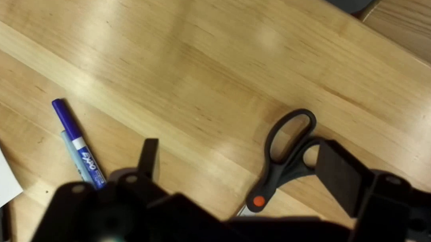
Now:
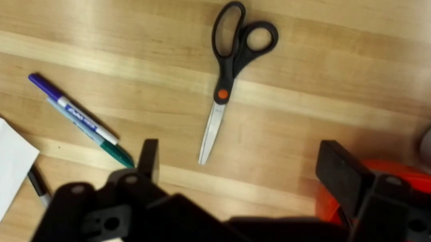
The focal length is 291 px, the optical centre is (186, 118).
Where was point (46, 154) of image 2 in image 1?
[28, 195]
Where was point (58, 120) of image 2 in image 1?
[60, 161]
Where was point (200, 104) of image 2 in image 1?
[227, 200]
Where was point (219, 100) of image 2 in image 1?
[252, 207]
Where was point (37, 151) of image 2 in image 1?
[20, 188]
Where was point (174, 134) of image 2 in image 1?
hidden
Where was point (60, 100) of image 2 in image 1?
[75, 141]
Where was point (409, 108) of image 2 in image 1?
out of view
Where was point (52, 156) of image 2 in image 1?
[34, 199]
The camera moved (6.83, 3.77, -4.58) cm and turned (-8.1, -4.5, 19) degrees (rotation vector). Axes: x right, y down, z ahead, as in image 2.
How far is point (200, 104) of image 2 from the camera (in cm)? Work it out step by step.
In image 1: (227, 200)
Lens distortion: small
Without the rotation = (227, 200) rotated by (8.1, 4.5, -19) degrees = (267, 138)
Parallax in x = 267 - 200 = 67 px
Pixels from centre = 267 - 186 = 81 px
Depth = (focal length × move right - pixels from centre × move ahead) / parallax = (291 × 6.83 - 81 × (-4.58)) / 67 = (1987.53 - (-370.98)) / 67 = 2358.51 / 67 = 35.2 cm
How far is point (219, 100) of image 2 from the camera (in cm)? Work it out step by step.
In image 1: (252, 207)
Lens distortion: small
Without the rotation = (252, 207) rotated by (8.1, 4.5, -19) degrees = (293, 136)
Parallax in x = 293 - 219 = 74 px
Pixels from centre = 293 - 186 = 107 px
Depth = (focal length × move right - pixels from centre × move ahead) / parallax = (291 × 6.83 - 107 × (-4.58)) / 74 = (1987.53 - (-490.06)) / 74 = 2477.59 / 74 = 33.5 cm
